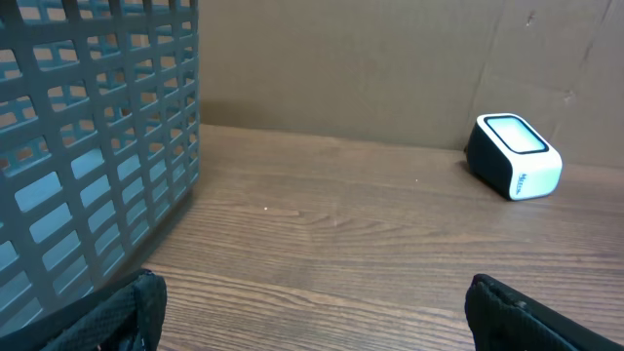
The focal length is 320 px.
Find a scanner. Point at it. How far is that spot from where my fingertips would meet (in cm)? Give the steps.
Where the fingertips would meet: at (310, 288), depth ~ 9.5 cm
Scanner: at (514, 155), depth ~ 43.6 cm
Forward = object depth - fingertip depth = 43.6 - 9.5 = 34.1 cm
Right of the fingertips ~ 27.9 cm
Down from the fingertips ~ -6.3 cm
Distance = sqrt(forward**2 + right**2 + down**2) = sqrt(34.1**2 + 27.9**2 + (-6.3)**2) = 44.5 cm
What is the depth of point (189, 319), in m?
0.270
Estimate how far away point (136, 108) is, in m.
0.245
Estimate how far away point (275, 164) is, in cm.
52.0
